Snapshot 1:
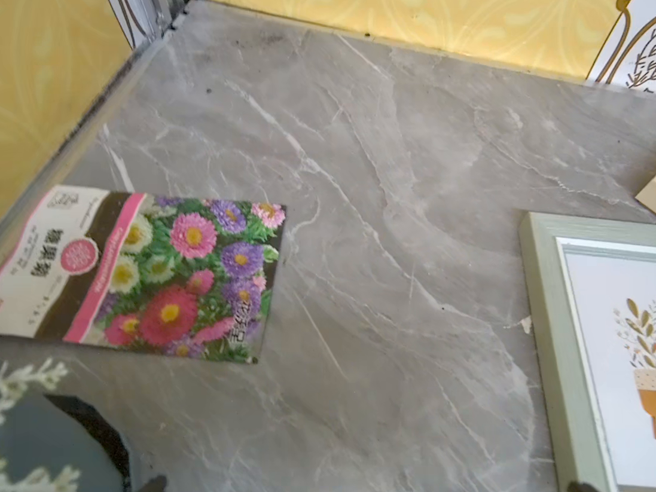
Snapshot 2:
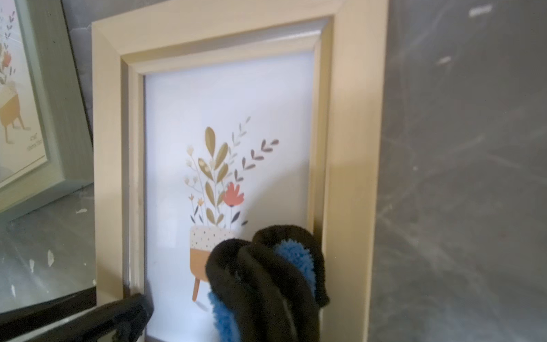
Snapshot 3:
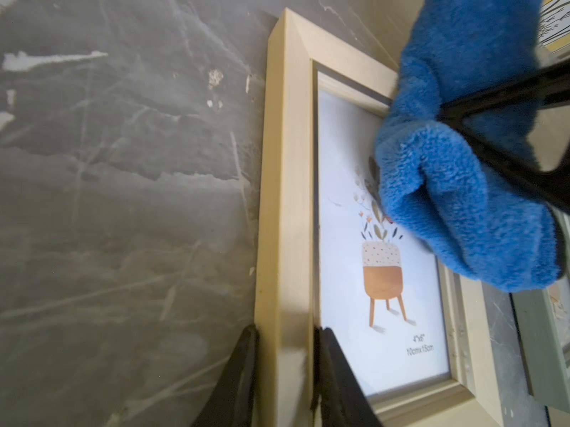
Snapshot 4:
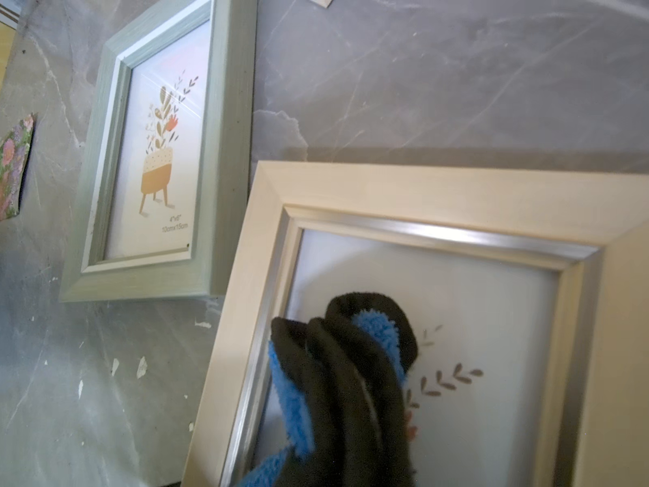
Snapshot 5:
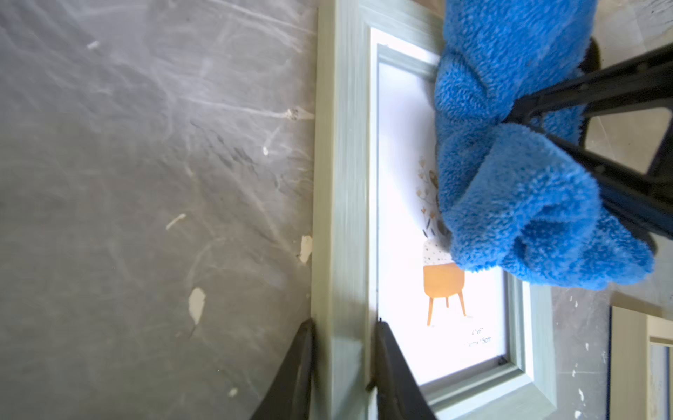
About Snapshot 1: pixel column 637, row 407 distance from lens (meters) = 0.215
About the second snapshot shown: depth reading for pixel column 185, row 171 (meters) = 0.122
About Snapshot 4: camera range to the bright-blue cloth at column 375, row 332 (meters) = 0.080
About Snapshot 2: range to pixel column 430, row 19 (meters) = 0.096
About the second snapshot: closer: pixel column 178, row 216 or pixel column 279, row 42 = pixel column 279, row 42
